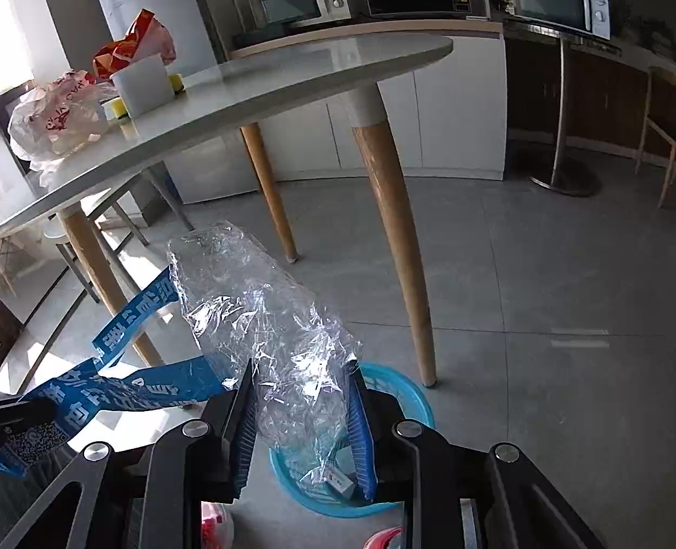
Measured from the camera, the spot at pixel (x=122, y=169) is 154mm away.
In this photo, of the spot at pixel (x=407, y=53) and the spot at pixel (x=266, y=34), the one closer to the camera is the spot at pixel (x=407, y=53).
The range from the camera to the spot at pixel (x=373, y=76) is 198mm.
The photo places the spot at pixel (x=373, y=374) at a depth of 576mm.
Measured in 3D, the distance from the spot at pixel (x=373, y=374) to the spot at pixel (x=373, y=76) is 493mm.
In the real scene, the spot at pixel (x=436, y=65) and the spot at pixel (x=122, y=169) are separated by 1335mm, point to point.
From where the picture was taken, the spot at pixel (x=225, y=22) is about 1141mm away.
